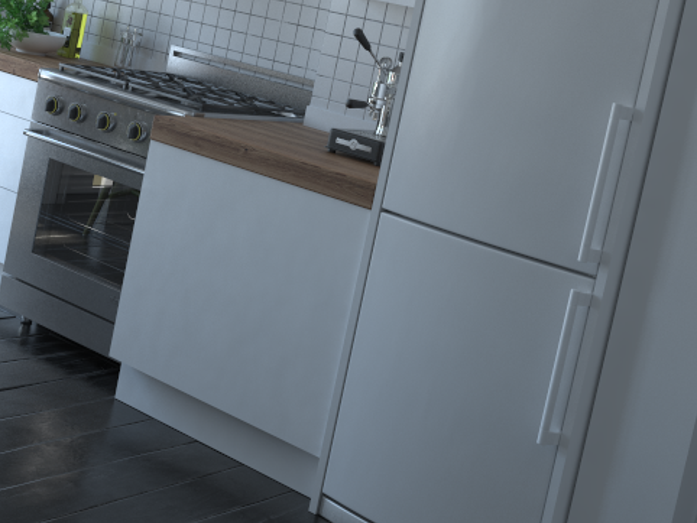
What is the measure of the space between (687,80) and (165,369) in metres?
1.66

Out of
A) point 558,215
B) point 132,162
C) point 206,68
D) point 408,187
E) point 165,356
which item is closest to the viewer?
point 558,215

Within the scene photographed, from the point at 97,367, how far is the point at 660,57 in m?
2.11

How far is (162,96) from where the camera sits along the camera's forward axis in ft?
13.8

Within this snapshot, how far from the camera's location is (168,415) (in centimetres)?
379

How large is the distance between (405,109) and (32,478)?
1.31 m

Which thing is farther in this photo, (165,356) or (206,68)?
(206,68)

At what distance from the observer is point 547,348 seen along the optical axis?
3.04 m

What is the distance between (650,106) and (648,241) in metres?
0.31

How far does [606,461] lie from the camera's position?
3.07 metres

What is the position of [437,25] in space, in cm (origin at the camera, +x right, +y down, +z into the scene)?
(22, -58, 313)

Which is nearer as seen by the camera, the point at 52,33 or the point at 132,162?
the point at 132,162

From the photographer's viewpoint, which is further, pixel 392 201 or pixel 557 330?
pixel 392 201

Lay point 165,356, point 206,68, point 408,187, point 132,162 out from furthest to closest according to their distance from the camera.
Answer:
point 206,68 > point 132,162 > point 165,356 > point 408,187

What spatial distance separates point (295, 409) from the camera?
3.45 m

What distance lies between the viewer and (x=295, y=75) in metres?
4.39

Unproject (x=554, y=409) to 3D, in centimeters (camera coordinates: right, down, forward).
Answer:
(46, 33, 304)

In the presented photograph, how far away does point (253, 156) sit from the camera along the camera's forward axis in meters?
3.47

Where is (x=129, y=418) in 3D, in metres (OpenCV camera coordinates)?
(-0.64, 0.46, 3.77)

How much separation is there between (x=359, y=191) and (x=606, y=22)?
2.52ft

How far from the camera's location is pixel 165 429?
3.75 metres

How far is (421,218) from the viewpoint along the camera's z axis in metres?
3.18

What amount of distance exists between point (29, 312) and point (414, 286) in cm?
162
